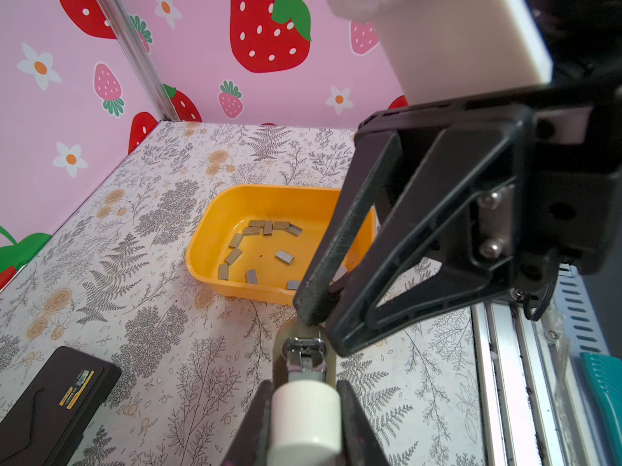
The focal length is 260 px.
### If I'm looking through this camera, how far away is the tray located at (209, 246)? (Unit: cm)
39 cm

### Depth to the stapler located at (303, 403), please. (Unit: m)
0.07 m

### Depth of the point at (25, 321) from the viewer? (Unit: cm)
38 cm

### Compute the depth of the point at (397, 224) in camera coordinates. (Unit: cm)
9 cm

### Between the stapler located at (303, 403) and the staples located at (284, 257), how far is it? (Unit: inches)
13 in

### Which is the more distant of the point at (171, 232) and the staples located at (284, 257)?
the point at (171, 232)

